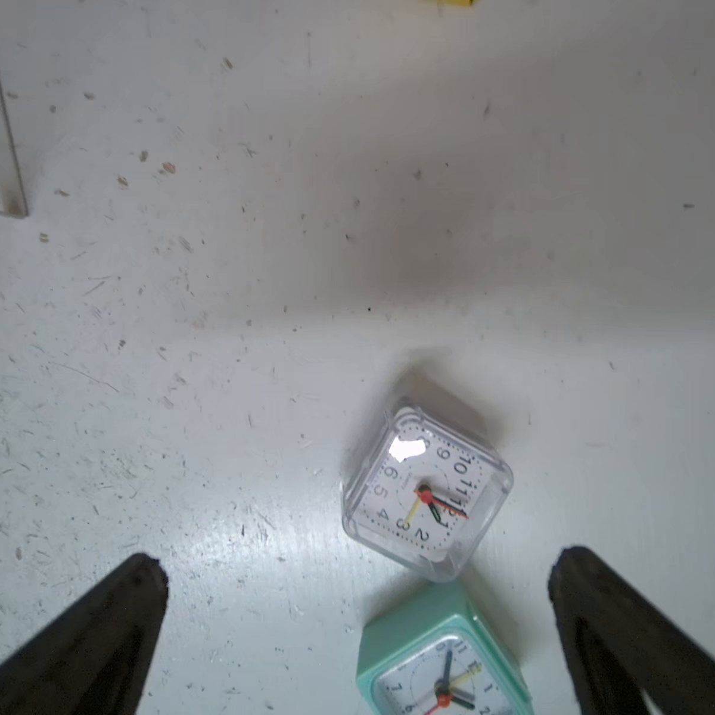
How far from the tips of my gripper is the mint clock located at (444, 657)? Give it in centimeters. Round it. Say it as you would aloud. -> thirteen centimetres
Is the gap between the fingertips and the greyish clock located at (428, 488) smaller than 12 centimetres? -> yes
